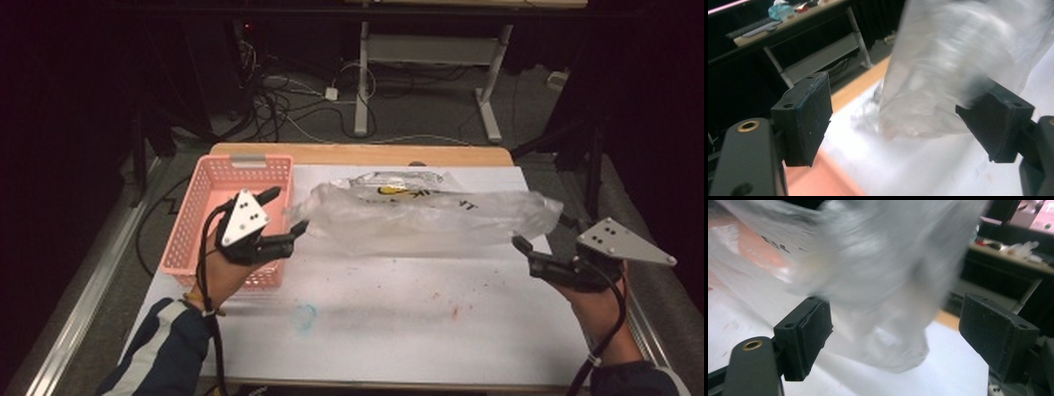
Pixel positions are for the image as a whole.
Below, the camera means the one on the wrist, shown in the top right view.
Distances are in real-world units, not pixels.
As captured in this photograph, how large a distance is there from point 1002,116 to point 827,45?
1763 mm

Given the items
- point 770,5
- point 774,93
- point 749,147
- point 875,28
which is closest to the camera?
point 749,147

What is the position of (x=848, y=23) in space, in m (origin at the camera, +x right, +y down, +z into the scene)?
(-0.302, -0.677, 1.766)

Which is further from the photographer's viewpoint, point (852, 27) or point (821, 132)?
point (852, 27)

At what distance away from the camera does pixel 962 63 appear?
9.2 centimetres

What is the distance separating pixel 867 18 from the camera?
7.084 ft

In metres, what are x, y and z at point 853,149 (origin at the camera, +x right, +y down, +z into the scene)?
(-0.046, 0.087, 0.325)

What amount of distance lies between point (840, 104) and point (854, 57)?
6.019 feet

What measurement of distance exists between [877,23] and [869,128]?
6.971ft

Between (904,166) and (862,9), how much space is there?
2094mm

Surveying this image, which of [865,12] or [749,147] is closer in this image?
[749,147]

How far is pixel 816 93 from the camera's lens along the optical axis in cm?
9.2

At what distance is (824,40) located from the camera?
1.67m

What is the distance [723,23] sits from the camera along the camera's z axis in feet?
4.23

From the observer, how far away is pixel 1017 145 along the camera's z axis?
0.08 metres

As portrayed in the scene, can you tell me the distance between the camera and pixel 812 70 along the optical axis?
1.66m

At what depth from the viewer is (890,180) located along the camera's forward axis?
265mm
